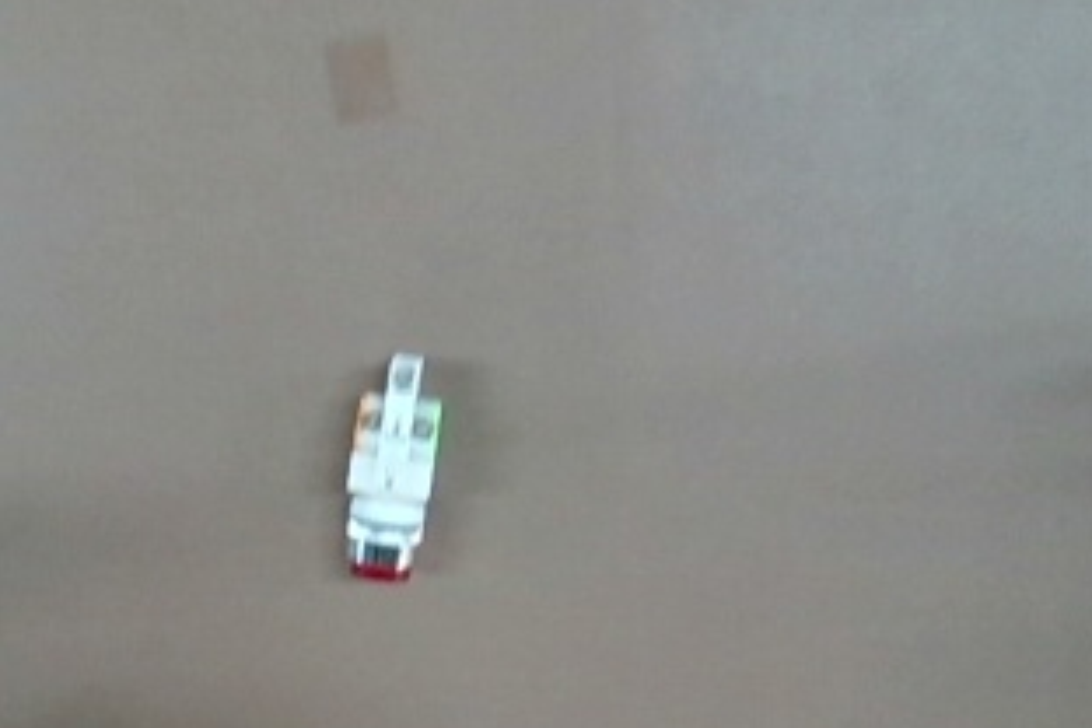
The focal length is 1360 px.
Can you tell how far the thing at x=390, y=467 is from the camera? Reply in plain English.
The scene depth at the thing at x=390, y=467 is 48.8 centimetres.
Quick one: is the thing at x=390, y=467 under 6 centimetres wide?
Yes.
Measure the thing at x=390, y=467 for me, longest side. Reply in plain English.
The length of the thing at x=390, y=467 is about 8.2 centimetres.
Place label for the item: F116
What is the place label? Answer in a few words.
F116
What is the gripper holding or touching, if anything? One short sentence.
No gripper is visible, so nothing is seen being held or touched.
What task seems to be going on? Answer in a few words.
Possibly approaching a small white object
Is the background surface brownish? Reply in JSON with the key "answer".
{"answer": "yes"}
